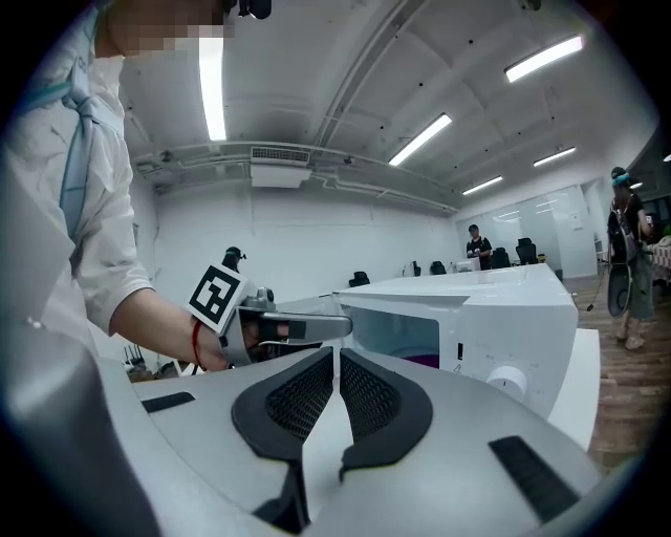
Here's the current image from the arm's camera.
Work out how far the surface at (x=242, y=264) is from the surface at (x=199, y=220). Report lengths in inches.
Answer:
around 44.8 inches
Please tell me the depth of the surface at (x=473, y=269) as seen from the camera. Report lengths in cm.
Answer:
around 199.5 centimetres
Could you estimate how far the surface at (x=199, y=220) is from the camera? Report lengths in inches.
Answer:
around 85.9 inches
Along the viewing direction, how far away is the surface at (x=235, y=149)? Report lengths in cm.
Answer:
around 187.7 centimetres
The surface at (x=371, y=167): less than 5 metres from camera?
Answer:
yes
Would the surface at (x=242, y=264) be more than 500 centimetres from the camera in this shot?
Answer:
no
